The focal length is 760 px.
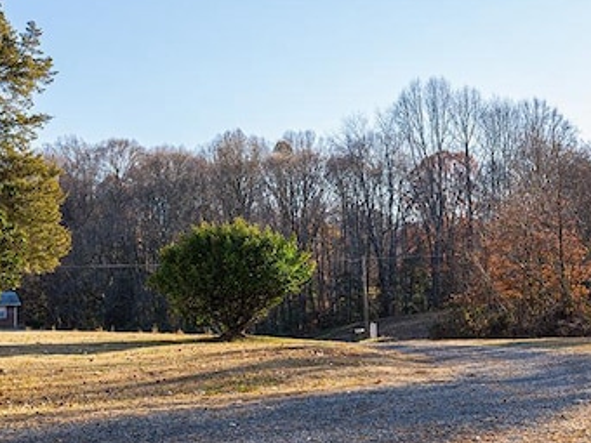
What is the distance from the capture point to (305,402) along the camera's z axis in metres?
8.81

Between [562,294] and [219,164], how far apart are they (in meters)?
25.5

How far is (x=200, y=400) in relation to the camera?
918cm

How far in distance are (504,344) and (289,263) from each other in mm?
6451

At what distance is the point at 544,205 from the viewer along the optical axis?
99.5ft

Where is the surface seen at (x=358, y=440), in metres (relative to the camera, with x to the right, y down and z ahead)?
(0.54, 1.84, 6.49)

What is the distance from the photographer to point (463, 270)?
34850mm

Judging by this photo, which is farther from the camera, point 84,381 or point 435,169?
point 435,169

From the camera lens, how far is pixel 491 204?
4162 cm

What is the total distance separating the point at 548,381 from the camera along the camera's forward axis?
11.2 m

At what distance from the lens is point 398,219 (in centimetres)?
4911

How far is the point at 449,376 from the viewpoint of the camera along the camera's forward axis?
12202 millimetres

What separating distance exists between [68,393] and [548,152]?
105 ft

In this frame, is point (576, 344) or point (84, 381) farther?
point (576, 344)

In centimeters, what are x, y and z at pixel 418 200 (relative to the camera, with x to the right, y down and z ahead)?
(773, -133, 4802)

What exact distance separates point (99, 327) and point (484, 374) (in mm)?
36383

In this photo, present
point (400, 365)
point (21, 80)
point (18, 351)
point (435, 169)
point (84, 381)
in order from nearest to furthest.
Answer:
point (84, 381)
point (400, 365)
point (18, 351)
point (21, 80)
point (435, 169)

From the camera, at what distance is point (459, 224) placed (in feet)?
148

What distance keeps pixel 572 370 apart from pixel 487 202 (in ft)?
104

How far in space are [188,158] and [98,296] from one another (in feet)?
33.8

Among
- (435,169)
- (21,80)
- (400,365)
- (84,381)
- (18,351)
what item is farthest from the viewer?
(435,169)

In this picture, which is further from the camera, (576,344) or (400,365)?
(576,344)

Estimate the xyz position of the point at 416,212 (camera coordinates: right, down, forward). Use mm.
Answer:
(7718, -566, 48641)
